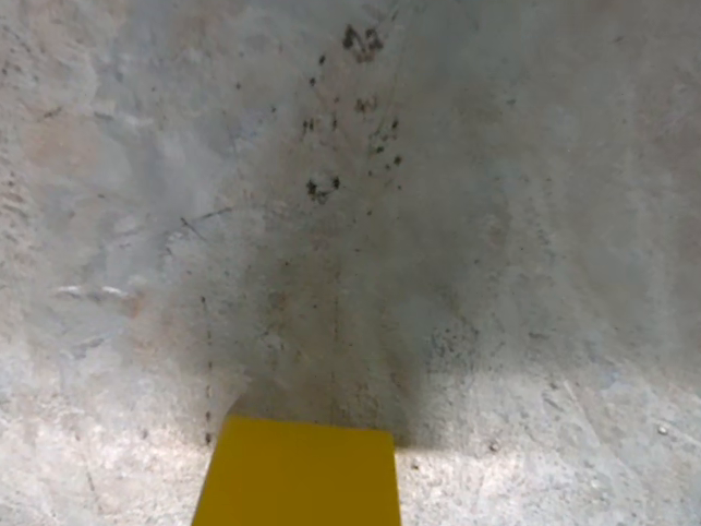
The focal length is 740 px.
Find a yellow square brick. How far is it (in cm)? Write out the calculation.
Position in the image: (294, 524)
Endpoints: (198, 503), (398, 510)
Span in the image = √((398 − 198)² + (510 − 503)²) = 200 px
True span ≈ 3.0 cm
Distance = focal length × true span / span in the image = 740 × 3.0 / 200 = 11.1 cm
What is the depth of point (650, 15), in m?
0.115
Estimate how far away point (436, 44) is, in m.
0.117
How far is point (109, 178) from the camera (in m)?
0.125
